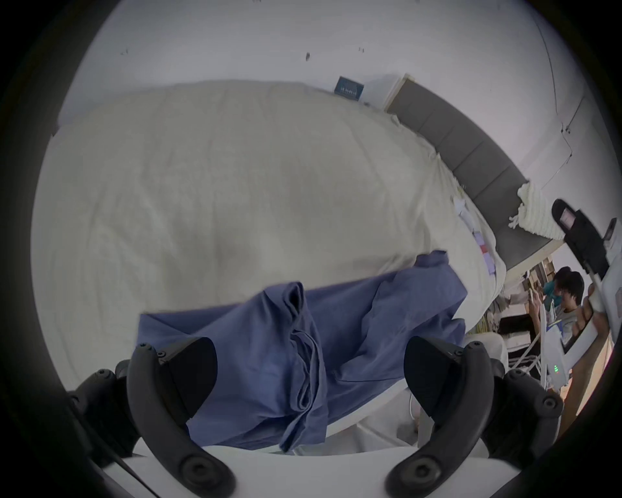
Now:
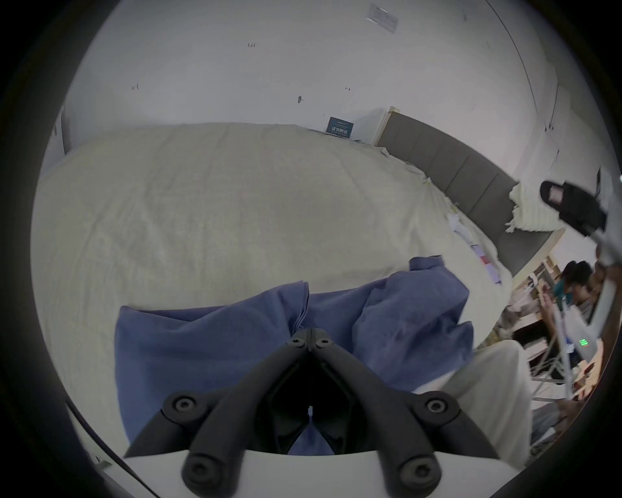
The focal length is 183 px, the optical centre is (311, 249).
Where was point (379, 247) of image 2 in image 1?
[387, 231]
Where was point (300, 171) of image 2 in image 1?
[310, 141]
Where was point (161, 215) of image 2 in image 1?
[164, 200]
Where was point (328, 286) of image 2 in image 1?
[339, 274]
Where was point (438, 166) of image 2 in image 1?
[449, 144]
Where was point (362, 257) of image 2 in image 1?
[371, 243]
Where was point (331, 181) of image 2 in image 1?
[342, 154]
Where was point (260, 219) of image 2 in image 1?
[271, 201]
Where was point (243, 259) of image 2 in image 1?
[257, 248]
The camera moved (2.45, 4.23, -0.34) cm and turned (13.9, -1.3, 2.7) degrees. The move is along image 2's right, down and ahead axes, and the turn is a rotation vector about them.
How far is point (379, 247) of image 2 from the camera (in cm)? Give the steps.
In image 1: (387, 231)
Lens distortion: small
Without the rotation = (387, 231) rotated by (-13.9, 1.3, -2.7) degrees = (392, 272)
Disparity in y = 272 - 247 = 25 px
Pixels from centre = 272 - 249 = 23 px
Depth = (focal length * move down - pixels from centre * move ahead) / disparity = (183 * 4.23 - 23 * (-0.34)) / 25 = (774.09 - (-7.82)) / 25 = 781.91 / 25 = 31.3 cm
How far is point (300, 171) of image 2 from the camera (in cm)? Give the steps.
In image 1: (310, 141)
Lens distortion: too large to triangulate
Depth: about 43.2 cm
